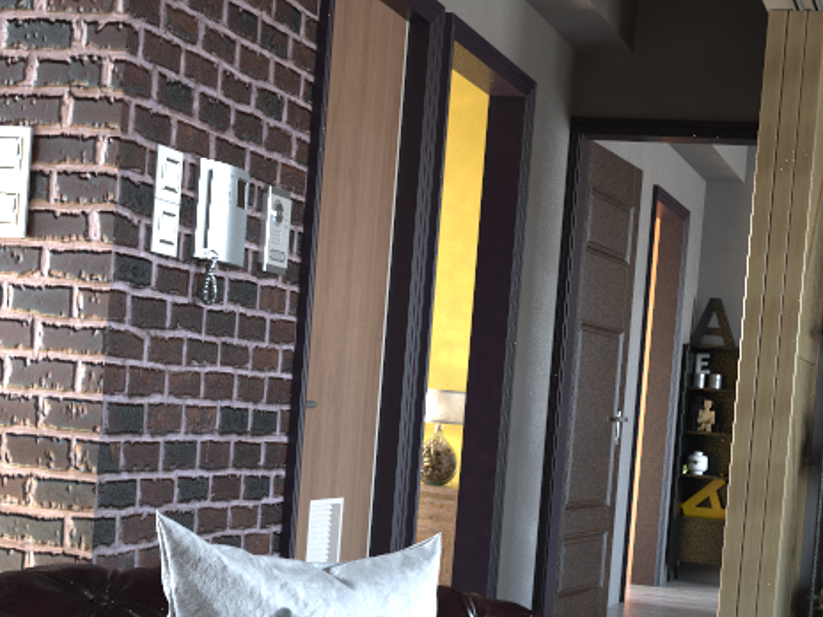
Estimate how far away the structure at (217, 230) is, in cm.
413.5
